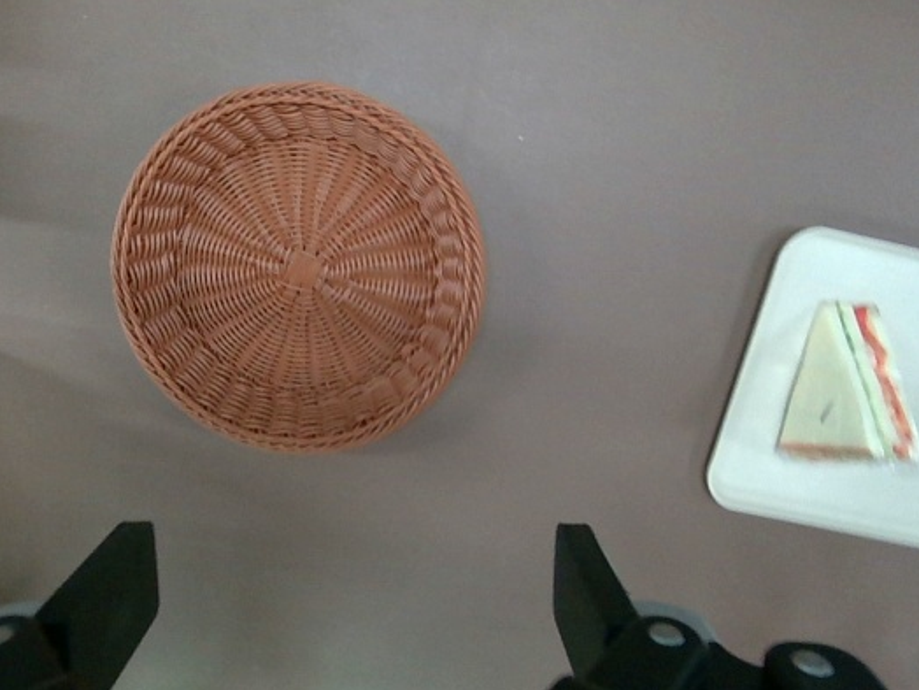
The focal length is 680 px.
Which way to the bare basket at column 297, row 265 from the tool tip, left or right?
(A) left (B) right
A

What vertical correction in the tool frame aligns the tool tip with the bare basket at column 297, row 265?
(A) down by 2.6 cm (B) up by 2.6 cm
B

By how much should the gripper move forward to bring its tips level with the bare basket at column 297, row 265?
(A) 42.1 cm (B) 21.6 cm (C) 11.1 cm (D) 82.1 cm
A

